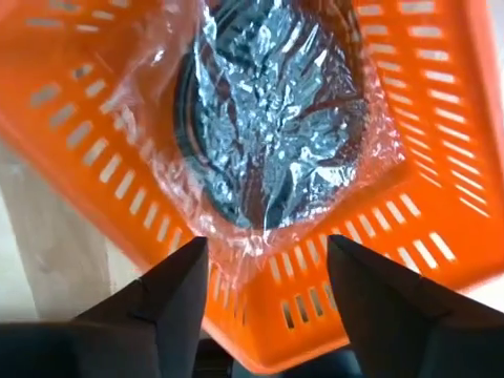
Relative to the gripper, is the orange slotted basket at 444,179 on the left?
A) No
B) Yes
A
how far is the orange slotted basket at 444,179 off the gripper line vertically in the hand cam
up 1.4 centimeters
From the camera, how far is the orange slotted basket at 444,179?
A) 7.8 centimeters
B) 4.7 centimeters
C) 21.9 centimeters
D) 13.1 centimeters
D
